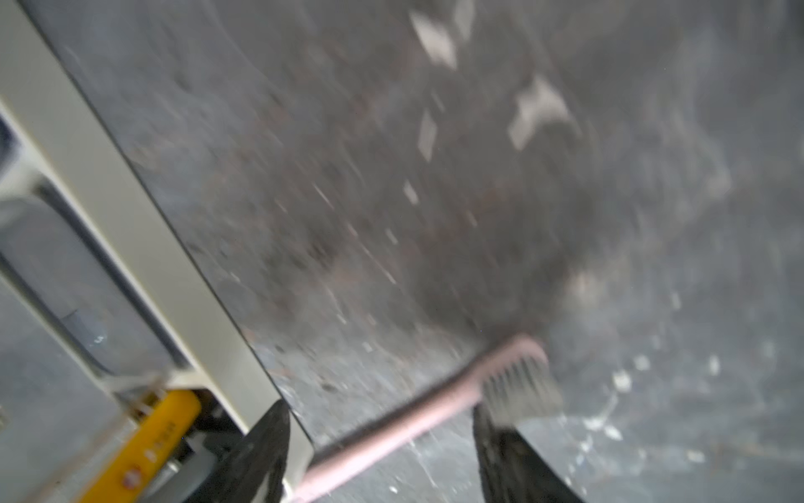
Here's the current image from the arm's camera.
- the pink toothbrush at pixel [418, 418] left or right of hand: Right
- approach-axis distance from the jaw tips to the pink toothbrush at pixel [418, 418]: 0.8cm
